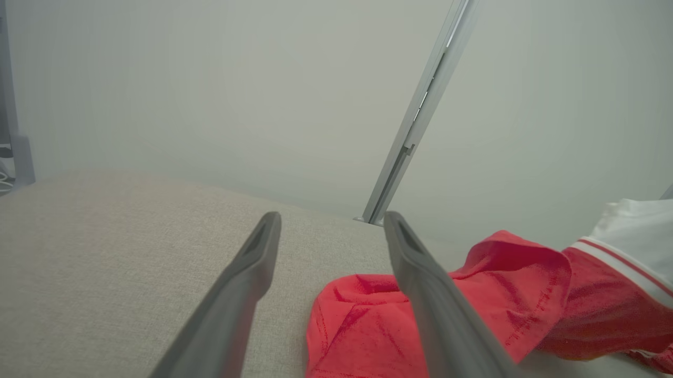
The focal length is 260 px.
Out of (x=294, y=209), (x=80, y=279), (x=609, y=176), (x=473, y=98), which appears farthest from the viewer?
(x=609, y=176)

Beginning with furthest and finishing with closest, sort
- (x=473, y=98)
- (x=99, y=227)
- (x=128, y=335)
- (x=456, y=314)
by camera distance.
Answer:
(x=473, y=98)
(x=99, y=227)
(x=128, y=335)
(x=456, y=314)

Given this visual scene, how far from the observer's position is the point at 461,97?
692 mm

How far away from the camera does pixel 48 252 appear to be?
0.228 meters

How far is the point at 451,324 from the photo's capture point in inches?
2.42

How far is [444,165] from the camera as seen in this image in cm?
77.0

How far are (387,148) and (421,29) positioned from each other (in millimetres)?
295

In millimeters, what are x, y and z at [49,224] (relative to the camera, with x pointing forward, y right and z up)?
(257, -304, -26)

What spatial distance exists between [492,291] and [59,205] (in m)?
0.486

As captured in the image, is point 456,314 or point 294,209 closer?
point 456,314

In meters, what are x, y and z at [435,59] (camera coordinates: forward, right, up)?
(0.645, 0.248, 0.358)

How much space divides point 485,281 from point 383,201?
0.554 m

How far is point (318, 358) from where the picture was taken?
20.5cm

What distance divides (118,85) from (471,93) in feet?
2.901

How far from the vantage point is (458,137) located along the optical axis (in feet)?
2.420

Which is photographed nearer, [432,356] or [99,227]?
[432,356]

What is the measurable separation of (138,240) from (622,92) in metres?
1.193

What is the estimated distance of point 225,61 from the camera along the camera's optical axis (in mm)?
588

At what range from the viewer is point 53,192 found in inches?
12.12

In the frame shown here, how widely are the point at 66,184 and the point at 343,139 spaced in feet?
1.801

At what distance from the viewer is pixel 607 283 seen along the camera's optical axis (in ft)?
0.689

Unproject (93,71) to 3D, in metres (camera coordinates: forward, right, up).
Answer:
(0.561, -0.557, 0.296)

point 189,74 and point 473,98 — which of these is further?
point 473,98
